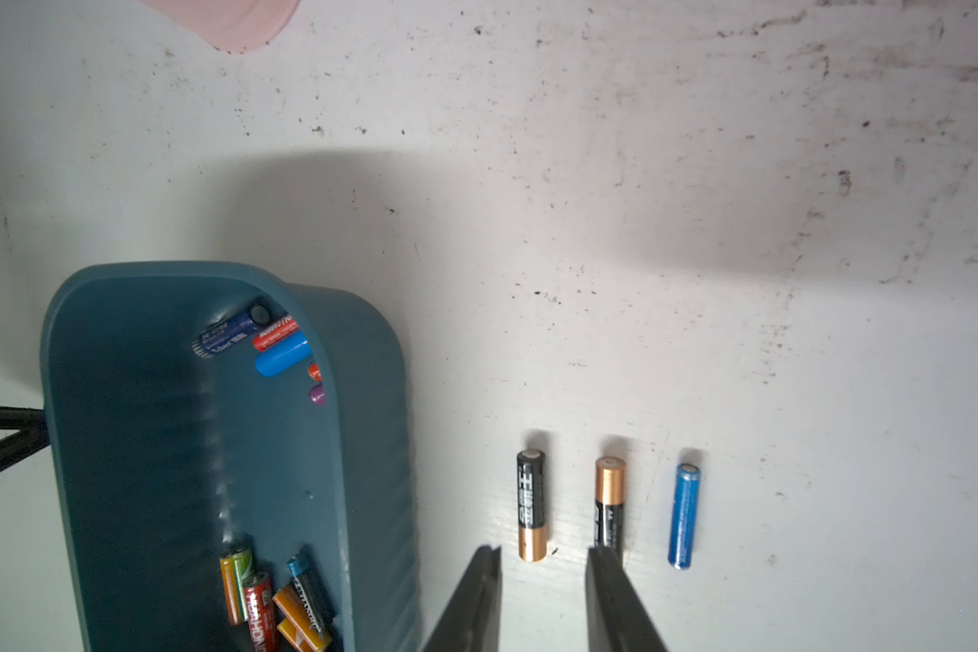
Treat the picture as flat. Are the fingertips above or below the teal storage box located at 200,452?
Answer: Below.
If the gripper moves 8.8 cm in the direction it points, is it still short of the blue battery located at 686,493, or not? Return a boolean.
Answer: False
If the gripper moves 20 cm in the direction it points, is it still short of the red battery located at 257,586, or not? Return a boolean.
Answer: False
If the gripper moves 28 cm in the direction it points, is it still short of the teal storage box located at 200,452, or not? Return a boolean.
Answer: False
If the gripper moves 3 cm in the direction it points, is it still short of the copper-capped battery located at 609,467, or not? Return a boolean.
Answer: True
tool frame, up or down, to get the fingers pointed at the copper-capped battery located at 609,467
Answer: Down.
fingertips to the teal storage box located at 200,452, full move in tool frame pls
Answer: Left 8.1 in / down 2.9 in / forward 4.8 in.
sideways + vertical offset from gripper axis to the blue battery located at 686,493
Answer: Right 2.6 in / down 1.7 in.
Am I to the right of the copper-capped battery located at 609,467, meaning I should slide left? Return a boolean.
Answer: False
